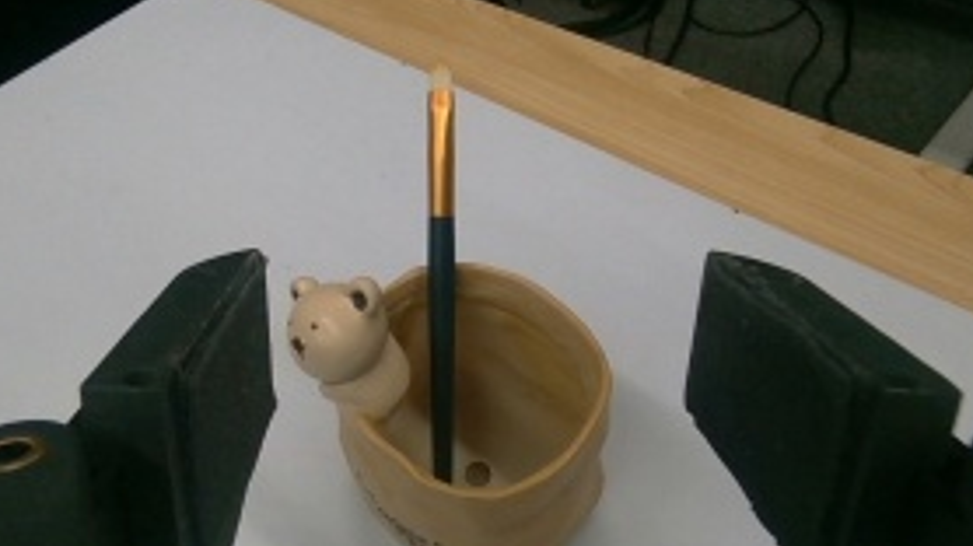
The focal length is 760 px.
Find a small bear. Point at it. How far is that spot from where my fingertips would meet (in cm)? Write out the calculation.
Where the fingertips would meet: at (482, 334), depth ≈ 11.2 cm
Small bear: at (348, 355), depth ≈ 19.3 cm
Forward = object depth - fingertip depth = 19.3 - 11.2 = 8.1 cm
Right of the fingertips ≈ -2.7 cm
Down from the fingertips ≈ 1.0 cm
Total distance = √(forward² + right² + down²) = √(8.1² + (-2.7)² + 1.0²) = 8.6 cm
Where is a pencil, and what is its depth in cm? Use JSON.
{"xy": [442, 89], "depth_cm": 21.1}
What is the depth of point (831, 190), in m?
0.358
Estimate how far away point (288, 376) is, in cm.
30.6
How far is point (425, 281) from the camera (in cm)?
23.0
